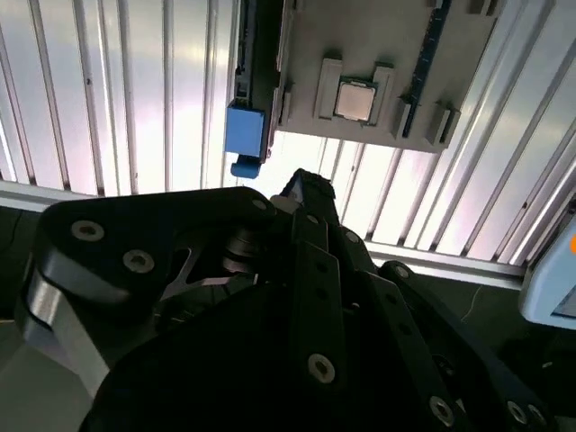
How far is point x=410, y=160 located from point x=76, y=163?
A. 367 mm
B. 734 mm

A

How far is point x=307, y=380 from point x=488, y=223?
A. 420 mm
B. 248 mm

A

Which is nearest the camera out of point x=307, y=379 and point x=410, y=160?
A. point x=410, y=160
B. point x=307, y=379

B

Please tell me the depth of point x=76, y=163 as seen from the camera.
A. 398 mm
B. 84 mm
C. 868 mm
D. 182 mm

A

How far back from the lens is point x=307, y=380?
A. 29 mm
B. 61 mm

B

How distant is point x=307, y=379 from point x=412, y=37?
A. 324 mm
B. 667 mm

A

